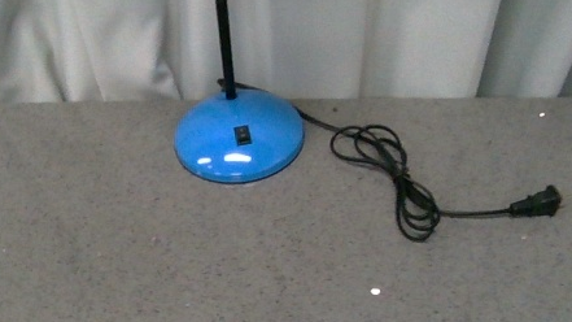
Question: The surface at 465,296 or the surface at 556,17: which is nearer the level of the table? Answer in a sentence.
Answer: It's the surface at 465,296.

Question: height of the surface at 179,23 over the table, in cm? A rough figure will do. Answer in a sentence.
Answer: Its height is 9 centimeters.

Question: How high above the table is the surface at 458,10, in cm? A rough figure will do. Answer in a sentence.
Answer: Its height is 10 centimeters.

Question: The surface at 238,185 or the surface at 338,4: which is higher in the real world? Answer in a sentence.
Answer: The surface at 338,4 is higher.

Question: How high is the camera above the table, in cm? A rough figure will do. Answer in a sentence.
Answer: The camera is at 36 centimeters.

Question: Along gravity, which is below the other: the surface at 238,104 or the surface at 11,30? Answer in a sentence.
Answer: It's the surface at 238,104.

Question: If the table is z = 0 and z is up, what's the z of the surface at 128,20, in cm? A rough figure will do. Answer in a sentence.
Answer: Its height is 10 centimeters.

